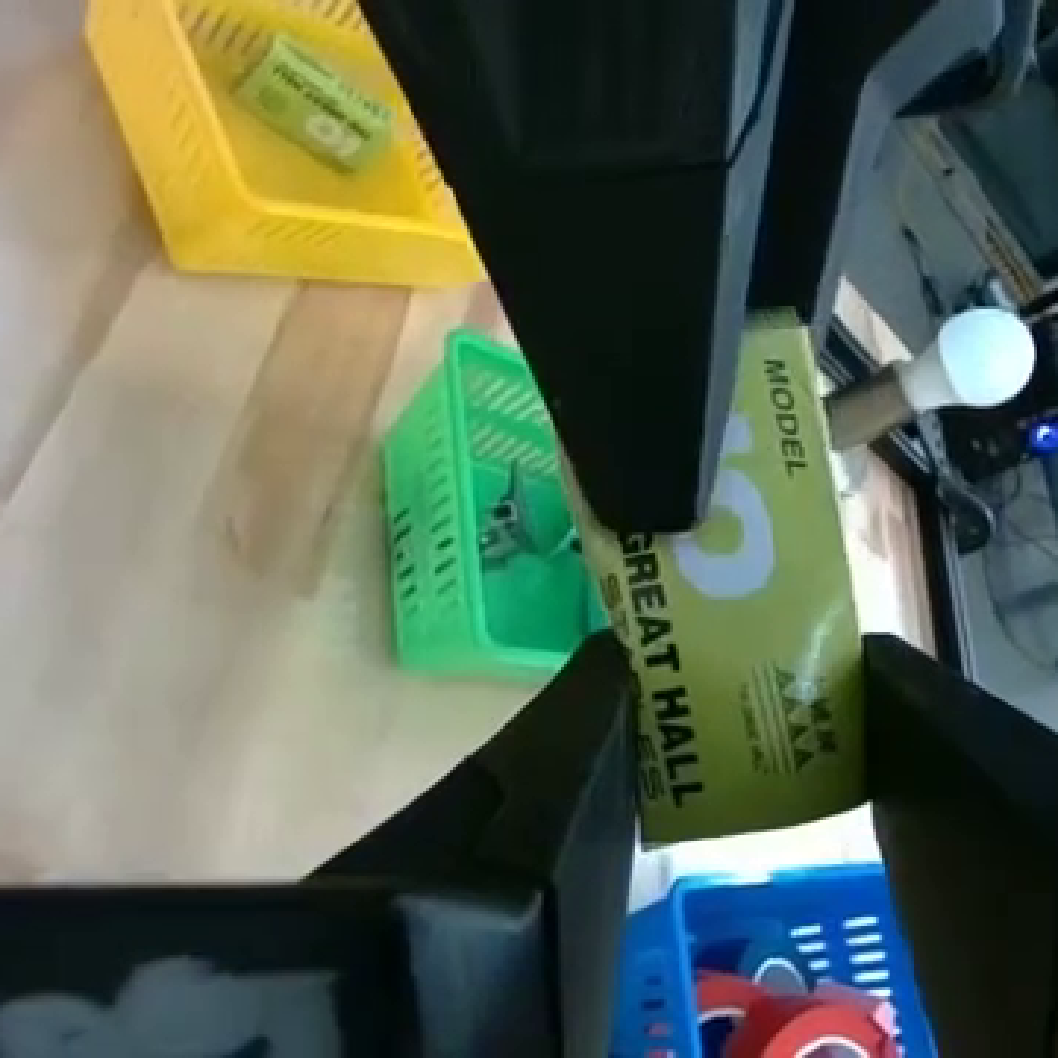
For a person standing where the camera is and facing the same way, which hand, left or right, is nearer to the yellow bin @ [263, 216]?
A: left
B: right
A: left
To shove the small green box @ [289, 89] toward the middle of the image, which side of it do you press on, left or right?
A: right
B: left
B: left
